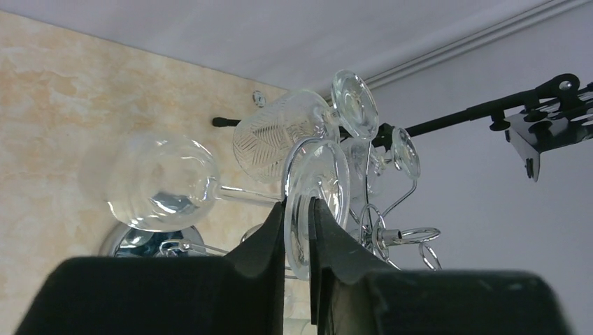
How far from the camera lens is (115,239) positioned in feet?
1.202

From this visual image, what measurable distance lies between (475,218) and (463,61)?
1.302ft

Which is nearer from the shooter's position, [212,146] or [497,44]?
[212,146]

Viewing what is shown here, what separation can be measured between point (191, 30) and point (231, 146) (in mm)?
214

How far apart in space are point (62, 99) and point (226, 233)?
304 mm

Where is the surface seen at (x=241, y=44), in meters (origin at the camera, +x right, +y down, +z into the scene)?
(-0.108, -0.222, 0.542)

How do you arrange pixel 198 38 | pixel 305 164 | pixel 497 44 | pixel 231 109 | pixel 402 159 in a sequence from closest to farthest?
pixel 305 164
pixel 402 159
pixel 198 38
pixel 231 109
pixel 497 44

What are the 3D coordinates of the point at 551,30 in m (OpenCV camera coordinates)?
(0.547, -0.301, 0.653)

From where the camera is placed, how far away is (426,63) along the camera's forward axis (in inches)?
30.87

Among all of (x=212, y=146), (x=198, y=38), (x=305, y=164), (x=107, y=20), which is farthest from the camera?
(x=212, y=146)

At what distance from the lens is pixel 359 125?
22.8cm

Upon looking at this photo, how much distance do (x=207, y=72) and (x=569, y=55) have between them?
0.759 meters

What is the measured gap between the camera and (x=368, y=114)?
0.776 feet

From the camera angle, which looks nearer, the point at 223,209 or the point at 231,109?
the point at 223,209

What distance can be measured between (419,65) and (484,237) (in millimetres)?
468

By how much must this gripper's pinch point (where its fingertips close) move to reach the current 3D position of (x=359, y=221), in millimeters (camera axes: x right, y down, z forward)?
(44, 22, 81)

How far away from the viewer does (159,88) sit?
1.595 feet

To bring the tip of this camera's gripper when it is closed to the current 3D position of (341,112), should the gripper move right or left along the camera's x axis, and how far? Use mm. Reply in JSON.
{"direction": "right", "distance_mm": 28}

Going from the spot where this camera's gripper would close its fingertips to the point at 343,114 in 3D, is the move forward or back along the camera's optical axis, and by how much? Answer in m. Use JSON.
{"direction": "forward", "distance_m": 0.065}

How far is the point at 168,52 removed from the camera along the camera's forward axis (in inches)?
19.90

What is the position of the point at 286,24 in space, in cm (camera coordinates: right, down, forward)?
(-2.6, -24.8, 51.8)

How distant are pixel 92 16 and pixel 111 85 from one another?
88mm

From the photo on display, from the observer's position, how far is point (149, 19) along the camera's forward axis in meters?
0.420

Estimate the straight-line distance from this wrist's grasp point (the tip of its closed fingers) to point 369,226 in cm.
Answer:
10.1

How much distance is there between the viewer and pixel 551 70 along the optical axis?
2.154 feet

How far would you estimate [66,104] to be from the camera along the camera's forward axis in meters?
0.372

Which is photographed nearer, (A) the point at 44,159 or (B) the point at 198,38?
(A) the point at 44,159
